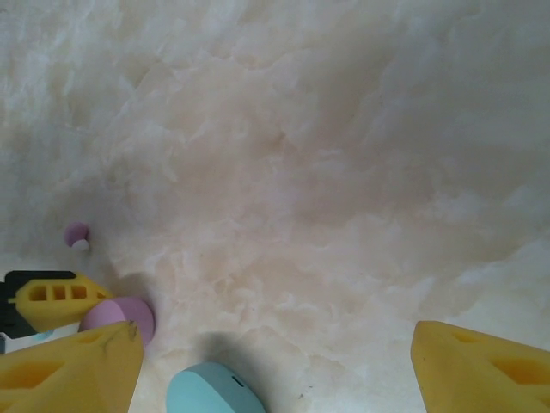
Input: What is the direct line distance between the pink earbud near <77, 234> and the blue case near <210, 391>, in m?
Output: About 0.180 m
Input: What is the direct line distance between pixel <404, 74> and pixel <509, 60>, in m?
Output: About 0.040 m
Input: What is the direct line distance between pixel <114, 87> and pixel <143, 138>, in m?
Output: About 0.064 m
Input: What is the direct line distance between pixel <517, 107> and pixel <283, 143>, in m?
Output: About 0.107 m
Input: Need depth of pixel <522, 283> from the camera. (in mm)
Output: About 127 mm
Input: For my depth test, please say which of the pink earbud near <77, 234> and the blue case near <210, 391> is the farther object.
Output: The pink earbud
